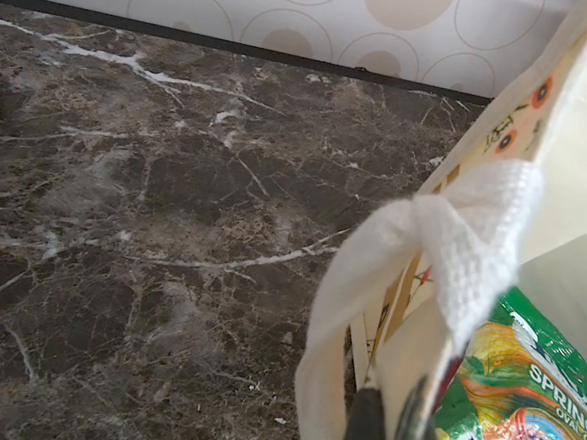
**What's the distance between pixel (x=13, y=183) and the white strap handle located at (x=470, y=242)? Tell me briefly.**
That's roughly 362 mm.

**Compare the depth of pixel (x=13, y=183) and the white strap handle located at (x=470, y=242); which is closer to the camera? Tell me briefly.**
Going with the white strap handle located at (x=470, y=242).

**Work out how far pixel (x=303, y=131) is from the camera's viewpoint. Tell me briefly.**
Approximately 420 mm.

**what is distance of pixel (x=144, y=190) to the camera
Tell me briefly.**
The depth is 368 mm.

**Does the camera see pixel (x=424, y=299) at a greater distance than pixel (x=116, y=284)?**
no

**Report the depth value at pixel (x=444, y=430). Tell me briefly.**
I'd say 194 mm.

